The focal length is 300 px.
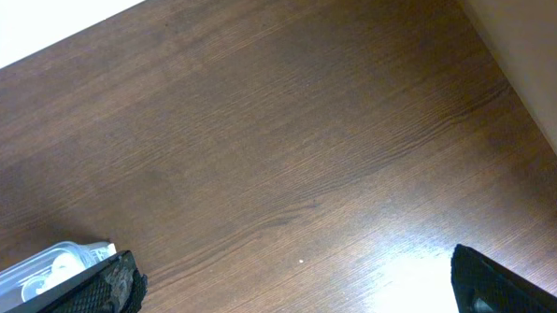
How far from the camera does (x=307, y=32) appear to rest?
492 mm

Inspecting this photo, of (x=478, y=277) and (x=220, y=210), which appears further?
(x=220, y=210)

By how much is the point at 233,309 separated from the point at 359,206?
23.8 cm

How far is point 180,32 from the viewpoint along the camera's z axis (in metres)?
0.49

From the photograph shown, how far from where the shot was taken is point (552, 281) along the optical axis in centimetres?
44.8

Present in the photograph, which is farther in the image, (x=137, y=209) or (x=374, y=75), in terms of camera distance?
(x=374, y=75)

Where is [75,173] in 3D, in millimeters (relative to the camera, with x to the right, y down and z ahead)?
(-305, 25, 456)

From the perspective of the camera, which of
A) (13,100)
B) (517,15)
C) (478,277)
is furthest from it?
(13,100)

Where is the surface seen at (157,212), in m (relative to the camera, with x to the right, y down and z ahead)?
(-0.179, 0.083, 0.450)

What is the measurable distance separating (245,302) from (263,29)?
0.42 metres

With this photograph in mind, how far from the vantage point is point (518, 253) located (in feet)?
1.48

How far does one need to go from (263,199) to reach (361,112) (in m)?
0.20

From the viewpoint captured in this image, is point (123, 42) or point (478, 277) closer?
point (478, 277)

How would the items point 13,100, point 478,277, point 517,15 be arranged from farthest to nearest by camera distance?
point 13,100
point 517,15
point 478,277

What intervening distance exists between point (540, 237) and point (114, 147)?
66.7 cm

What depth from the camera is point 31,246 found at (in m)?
0.44

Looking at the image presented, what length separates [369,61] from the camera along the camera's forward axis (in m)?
0.49

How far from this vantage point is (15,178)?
45.3 cm

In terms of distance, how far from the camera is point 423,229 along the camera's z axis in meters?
0.45

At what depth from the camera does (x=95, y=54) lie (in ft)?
1.58

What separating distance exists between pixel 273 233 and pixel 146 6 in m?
0.42

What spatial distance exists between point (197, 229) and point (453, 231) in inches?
15.20

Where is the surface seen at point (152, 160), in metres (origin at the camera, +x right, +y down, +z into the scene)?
(-0.190, 0.006, 0.460)
